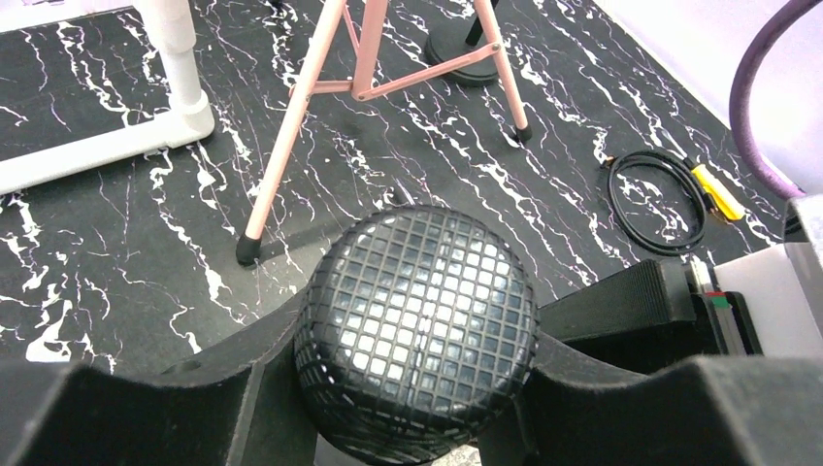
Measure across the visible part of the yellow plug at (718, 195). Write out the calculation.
True size ≈ 8.5 cm
Opposite edges: (693, 168), (740, 218)
Size in pixels = √((740 − 693)² + (218 − 168)²) = 69 px
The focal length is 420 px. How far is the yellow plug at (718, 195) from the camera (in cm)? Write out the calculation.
Depth = focal length × true size ÷ size in pixels = 420 × 8.5 ÷ 69 = 51.7 cm
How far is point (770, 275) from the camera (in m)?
0.123
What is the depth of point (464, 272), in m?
0.086
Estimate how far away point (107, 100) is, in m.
0.424
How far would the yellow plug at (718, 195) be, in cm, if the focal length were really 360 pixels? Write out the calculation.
Depth = focal length × true size ÷ size in pixels = 360 × 8.5 ÷ 69 = 44.3 cm
